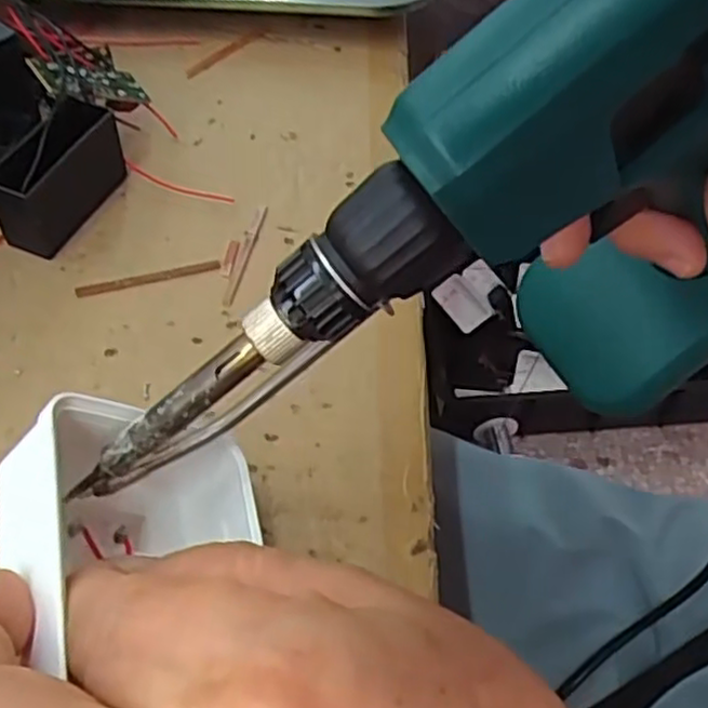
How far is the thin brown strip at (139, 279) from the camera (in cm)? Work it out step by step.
Edges: (75, 294), (221, 264)
True size ≈ 5.0 cm
Size in the image = √((221 − 75)² + (294 − 264)²) = 149 px
Focal length ≈ 760 px
Distance from the camera = focal length × true size / size in the image = 760 × 5.0 / 149 = 25.5 cm
